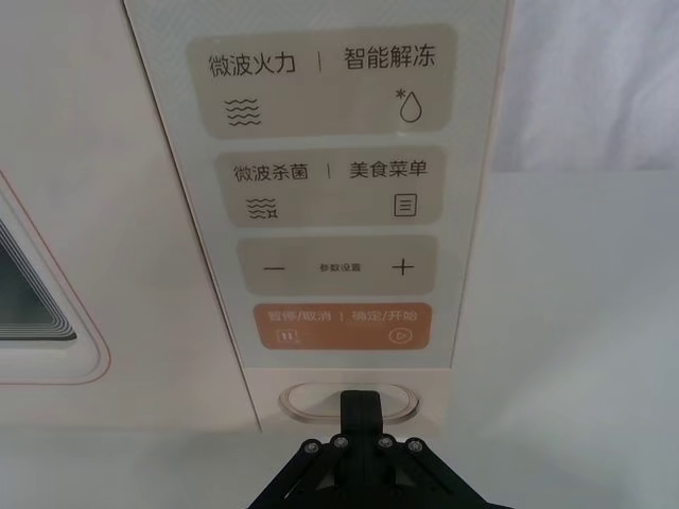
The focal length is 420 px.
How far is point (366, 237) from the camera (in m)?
0.12
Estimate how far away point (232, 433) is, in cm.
20.7
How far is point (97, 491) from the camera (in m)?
0.19
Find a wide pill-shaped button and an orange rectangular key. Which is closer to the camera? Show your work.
Wide pill-shaped button: pixel (317, 401), depth ≈ 16.9 cm
Orange rectangular key: pixel (342, 327), depth ≈ 14.1 cm
Compare the depths: 14.1 < 16.9
Closer: orange rectangular key
